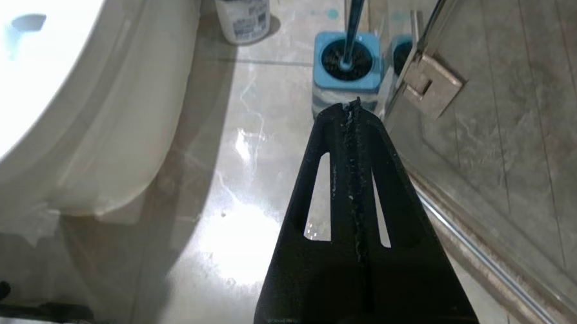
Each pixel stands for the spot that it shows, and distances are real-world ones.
pixel (136, 20)–pixel (126, 116) distance = 15.9 centimeters.
camera range to pixel (206, 11) = 81.8 centimeters.
pixel (186, 154) vs pixel (11, 208) farther = Pixel (186, 154).
